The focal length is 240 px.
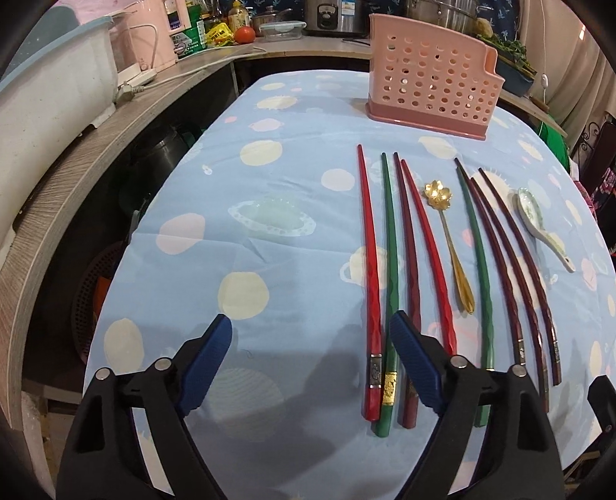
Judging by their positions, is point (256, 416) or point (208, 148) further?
point (208, 148)

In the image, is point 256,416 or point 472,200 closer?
point 256,416

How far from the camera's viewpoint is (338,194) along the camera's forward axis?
19.2 cm

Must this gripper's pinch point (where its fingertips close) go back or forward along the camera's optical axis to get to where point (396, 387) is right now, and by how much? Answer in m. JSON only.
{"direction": "back", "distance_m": 0.018}

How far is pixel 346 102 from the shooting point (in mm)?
298

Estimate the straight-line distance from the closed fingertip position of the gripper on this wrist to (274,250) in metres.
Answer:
0.054

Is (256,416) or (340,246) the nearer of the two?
(256,416)

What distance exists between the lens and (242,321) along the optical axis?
13.9cm

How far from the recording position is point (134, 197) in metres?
0.428

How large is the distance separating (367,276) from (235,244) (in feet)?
0.318

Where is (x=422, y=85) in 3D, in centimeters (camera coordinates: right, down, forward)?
(13.7, -19.7, 20.9)

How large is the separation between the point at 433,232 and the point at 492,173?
14.8 cm

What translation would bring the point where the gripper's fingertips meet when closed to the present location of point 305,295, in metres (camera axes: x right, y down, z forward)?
(-0.002, -0.006, 0.017)

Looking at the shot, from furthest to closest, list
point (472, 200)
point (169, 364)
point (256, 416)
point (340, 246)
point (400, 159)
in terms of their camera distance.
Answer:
point (400, 159), point (472, 200), point (340, 246), point (256, 416), point (169, 364)

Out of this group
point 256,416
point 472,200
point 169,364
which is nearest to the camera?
point 169,364

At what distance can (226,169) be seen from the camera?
21.9 centimetres

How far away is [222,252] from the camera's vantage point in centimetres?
16.7

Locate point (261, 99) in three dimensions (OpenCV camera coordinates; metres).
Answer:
(-0.076, -0.243, 0.322)

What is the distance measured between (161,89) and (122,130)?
13.3 centimetres

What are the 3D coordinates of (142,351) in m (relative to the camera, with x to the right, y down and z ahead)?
(-0.118, 0.072, 0.125)

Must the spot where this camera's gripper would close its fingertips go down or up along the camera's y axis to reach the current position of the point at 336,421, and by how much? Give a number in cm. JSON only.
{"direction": "down", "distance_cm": 6.0}

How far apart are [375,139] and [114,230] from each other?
0.578 metres

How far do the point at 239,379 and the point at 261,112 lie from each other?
0.319 m

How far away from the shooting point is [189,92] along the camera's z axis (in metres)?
0.403

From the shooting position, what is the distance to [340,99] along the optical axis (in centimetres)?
30.6

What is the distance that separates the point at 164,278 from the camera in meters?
0.156

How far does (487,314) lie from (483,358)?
0.032 meters
